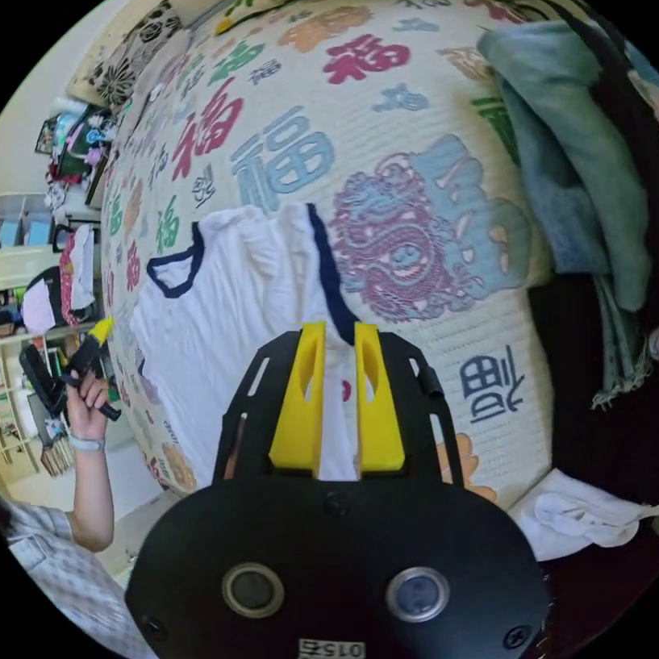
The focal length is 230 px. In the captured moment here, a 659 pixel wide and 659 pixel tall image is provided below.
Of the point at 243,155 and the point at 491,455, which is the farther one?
the point at 243,155

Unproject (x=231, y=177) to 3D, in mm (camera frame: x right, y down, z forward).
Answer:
(-139, -212, 263)

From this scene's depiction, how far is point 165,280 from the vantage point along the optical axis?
352 millimetres

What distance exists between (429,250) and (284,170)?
190mm

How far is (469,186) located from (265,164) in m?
0.234

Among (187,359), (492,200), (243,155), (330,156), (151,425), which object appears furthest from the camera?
(151,425)

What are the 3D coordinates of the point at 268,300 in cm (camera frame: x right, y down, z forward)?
(-7.1, -3.4, 25.8)

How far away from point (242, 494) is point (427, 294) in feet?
0.631

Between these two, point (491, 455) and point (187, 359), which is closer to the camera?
point (491, 455)

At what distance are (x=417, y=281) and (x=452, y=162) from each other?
0.122 m

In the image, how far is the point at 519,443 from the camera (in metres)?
0.164

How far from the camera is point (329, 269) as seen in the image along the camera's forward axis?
22.1cm

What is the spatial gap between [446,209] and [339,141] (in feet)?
0.449

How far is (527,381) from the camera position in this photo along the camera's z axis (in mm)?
159

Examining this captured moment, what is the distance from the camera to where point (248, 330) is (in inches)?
10.98

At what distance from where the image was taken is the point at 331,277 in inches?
8.69

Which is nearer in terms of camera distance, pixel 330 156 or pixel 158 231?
pixel 330 156

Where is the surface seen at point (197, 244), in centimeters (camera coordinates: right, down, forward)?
(-20.5, -13.0, 30.6)

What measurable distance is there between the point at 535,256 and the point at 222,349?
387mm

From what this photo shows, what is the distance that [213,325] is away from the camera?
0.310 metres

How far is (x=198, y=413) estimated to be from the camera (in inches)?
14.85

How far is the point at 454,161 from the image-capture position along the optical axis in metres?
0.158

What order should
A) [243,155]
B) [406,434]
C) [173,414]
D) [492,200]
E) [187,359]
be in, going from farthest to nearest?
[173,414] > [187,359] > [243,155] > [492,200] > [406,434]
